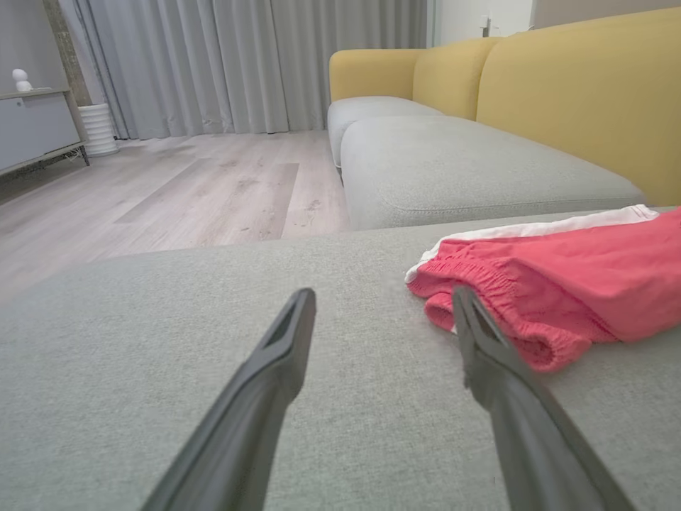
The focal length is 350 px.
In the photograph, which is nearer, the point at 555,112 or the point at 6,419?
the point at 6,419

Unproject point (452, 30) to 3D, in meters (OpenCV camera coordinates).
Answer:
(0.828, -1.667, 2.518)

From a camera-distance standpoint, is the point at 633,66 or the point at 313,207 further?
the point at 313,207

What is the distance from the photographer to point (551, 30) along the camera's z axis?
1042mm

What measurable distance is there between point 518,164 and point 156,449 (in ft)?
2.419

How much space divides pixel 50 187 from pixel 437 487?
2613mm

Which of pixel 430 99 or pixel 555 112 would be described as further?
pixel 430 99

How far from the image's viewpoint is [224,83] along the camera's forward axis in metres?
3.329

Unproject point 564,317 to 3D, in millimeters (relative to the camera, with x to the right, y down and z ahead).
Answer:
(142, 39, 203)

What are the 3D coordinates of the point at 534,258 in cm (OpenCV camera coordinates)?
(13.2, 0.2, 22.3)

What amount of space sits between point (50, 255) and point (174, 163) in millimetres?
1333

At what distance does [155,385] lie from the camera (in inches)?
8.65

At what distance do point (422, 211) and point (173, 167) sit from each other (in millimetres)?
2206

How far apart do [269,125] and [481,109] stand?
2.437 meters

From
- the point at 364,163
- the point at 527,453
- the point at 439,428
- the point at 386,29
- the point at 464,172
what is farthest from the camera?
the point at 386,29

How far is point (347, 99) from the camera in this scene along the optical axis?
239.5cm

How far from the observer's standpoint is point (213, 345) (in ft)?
0.807

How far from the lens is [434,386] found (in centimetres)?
19.3

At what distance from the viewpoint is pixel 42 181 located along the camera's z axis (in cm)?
224.9

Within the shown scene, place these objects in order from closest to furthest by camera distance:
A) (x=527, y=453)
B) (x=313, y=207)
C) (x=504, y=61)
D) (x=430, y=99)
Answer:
(x=527, y=453)
(x=504, y=61)
(x=313, y=207)
(x=430, y=99)

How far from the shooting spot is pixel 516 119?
118.0 centimetres

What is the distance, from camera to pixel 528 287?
21.3 cm

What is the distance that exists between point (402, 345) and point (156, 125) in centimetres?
386.4
